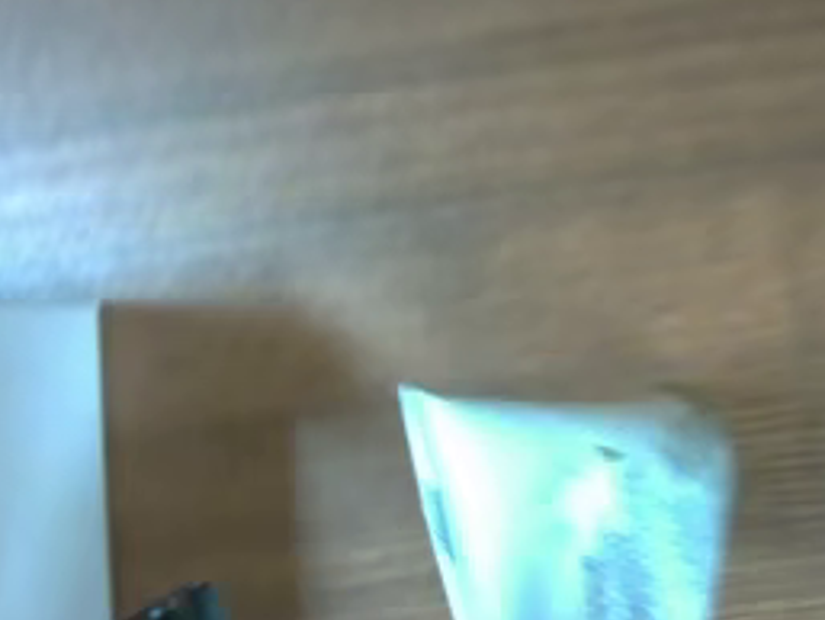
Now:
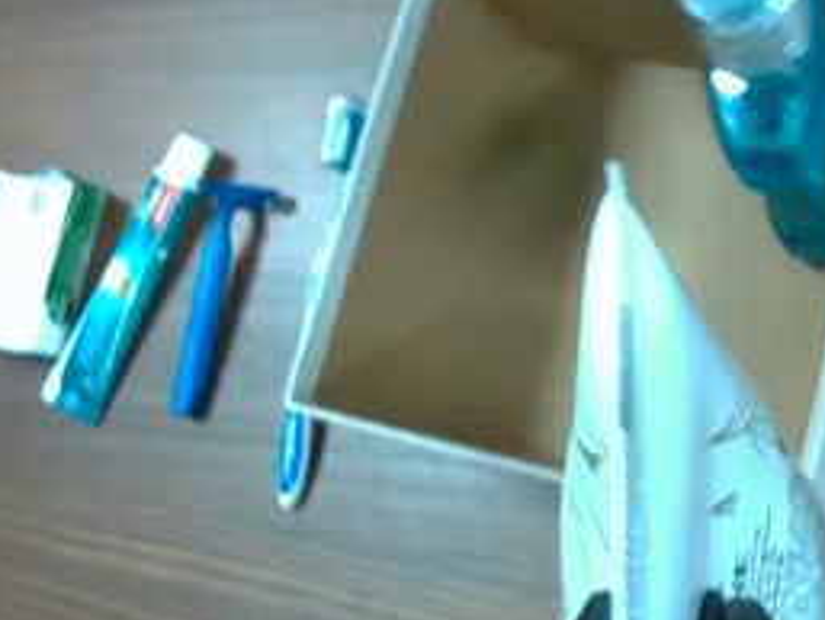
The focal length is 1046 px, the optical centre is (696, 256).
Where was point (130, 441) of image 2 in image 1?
out of view
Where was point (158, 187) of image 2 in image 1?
out of view
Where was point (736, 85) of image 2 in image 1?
out of view
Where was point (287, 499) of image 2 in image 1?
out of view
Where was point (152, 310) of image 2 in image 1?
out of view
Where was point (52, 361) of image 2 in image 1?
out of view
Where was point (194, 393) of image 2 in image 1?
out of view
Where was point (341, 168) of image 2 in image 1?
out of view
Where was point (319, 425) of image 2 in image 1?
out of view
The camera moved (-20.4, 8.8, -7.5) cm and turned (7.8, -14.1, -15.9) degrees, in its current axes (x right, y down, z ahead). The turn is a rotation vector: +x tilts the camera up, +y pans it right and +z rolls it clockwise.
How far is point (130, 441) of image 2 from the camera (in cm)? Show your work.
Same point in image 1: out of view, so can't triangulate
Depth ~ 49.2 cm
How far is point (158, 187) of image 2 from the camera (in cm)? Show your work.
Same point in image 1: out of view, so can't triangulate
Depth ~ 49.6 cm
